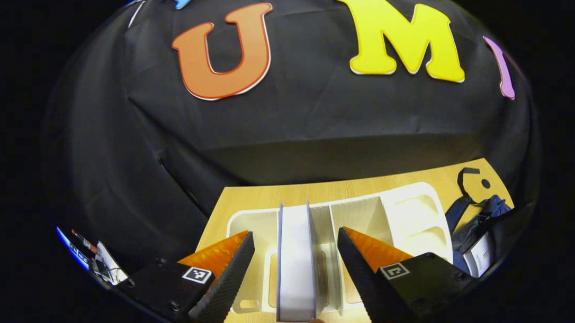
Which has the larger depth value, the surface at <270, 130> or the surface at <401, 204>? the surface at <270, 130>
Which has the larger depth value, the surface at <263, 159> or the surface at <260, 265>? the surface at <263, 159>
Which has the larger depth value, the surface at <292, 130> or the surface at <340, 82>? the surface at <292, 130>
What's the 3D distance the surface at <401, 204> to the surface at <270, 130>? 0.340 metres
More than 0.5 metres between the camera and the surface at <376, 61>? no
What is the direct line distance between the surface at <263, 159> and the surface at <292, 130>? 0.137 metres
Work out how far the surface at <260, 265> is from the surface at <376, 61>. 0.549 metres
